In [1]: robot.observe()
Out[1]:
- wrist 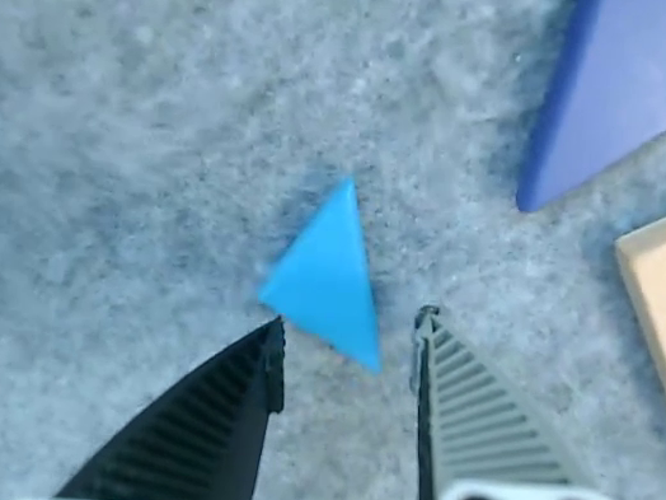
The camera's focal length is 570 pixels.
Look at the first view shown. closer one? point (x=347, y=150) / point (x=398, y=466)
point (x=347, y=150)
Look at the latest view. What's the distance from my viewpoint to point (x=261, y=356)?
0.115 meters
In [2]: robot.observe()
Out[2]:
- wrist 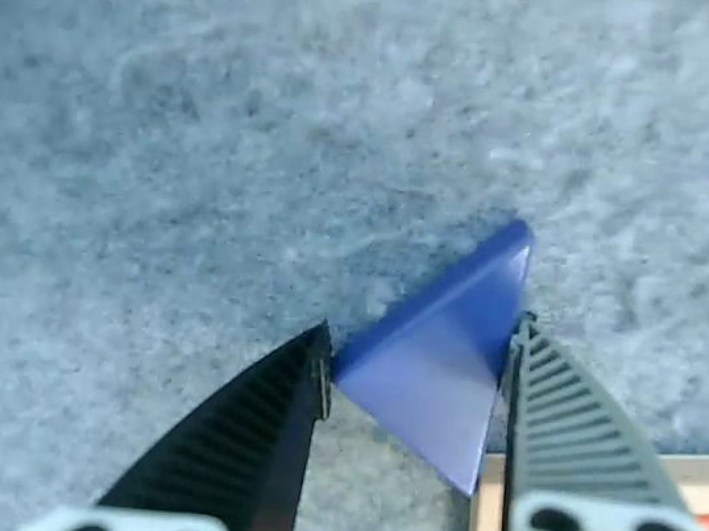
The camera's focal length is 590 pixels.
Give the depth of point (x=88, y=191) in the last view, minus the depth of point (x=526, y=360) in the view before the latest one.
-0.032 meters
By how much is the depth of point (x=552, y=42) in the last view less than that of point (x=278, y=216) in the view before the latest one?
0.031 meters
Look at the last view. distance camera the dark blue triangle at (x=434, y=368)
0.116 meters
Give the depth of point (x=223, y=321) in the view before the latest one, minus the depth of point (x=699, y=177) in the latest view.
0.033 meters
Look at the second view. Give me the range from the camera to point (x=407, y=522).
0.149 meters
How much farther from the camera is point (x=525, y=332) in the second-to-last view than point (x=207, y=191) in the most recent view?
0.030 meters
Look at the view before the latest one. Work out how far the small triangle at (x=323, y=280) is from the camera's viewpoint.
0.124 meters
